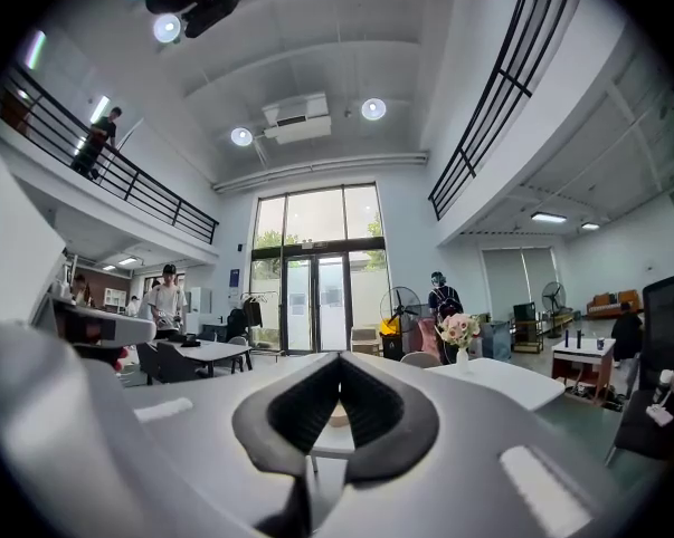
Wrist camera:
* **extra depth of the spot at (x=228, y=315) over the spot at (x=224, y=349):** 230 centimeters.
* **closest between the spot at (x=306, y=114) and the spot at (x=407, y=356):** The spot at (x=407, y=356).
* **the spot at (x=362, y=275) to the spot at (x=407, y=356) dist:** 290 centimeters.
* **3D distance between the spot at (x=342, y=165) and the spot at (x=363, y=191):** 90 centimeters.
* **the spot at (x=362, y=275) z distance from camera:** 391 centimeters.
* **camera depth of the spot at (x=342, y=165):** 392 centimeters.
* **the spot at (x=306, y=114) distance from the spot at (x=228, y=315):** 478 centimeters.
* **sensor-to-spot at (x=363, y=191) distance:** 436 centimeters.
